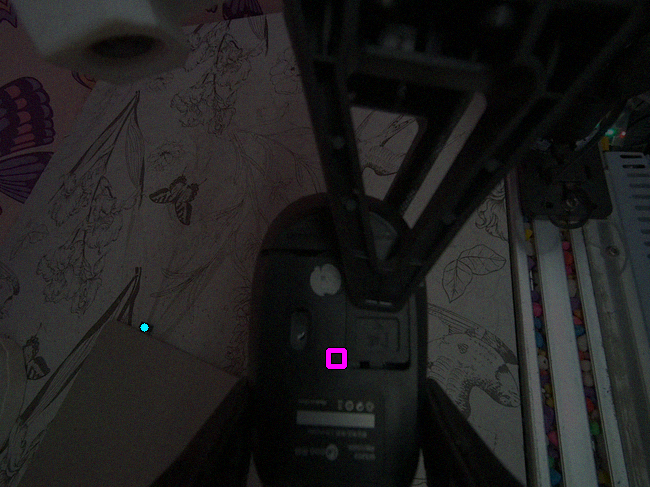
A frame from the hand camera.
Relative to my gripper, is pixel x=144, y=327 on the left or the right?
Left.

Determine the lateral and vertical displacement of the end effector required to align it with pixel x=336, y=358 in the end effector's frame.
0.001 m to the left, 0.022 m up.

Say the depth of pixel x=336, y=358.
0.081 m.

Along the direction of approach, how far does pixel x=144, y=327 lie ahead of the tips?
0.172 m.

